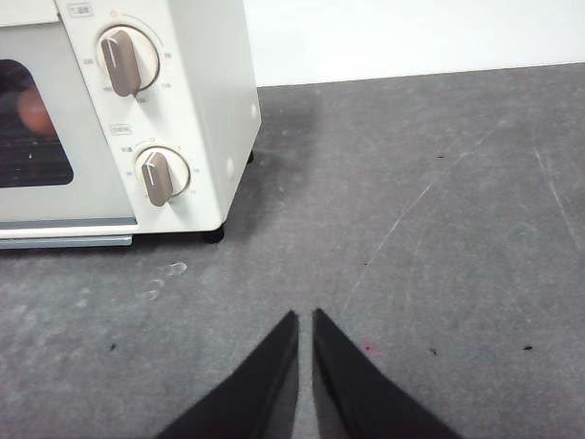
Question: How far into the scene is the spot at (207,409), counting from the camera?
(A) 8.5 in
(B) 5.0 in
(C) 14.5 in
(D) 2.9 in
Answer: (D) 2.9 in

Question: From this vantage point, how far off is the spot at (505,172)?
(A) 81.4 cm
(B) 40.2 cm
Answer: (B) 40.2 cm

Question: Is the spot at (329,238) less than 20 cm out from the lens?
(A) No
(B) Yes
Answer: (A) No

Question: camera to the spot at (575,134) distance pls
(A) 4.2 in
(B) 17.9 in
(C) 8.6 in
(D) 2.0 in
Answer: (B) 17.9 in

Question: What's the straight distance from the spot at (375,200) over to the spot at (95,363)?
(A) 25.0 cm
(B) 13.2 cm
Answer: (A) 25.0 cm

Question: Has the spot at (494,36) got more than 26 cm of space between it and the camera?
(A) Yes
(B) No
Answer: (A) Yes

